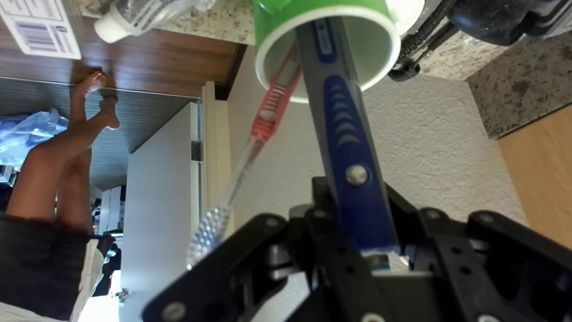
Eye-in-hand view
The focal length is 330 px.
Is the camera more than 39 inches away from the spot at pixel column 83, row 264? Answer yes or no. Yes
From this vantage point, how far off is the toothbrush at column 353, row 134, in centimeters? 14.2 centimeters
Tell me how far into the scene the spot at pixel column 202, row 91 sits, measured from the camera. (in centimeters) 181.0 centimeters
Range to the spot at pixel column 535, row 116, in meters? 0.291 meters
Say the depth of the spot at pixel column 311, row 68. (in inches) 6.2 inches
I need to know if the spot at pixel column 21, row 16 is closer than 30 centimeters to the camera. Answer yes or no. Yes
